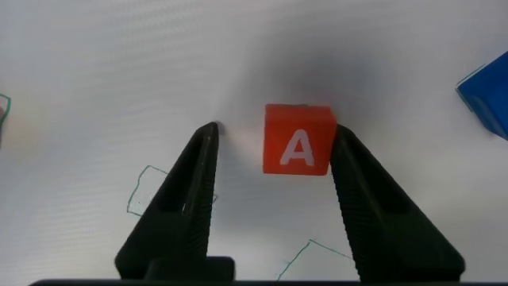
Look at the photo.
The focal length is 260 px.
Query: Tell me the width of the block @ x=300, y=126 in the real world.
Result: 2.8 cm
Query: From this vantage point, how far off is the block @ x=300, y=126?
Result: 10.4 cm
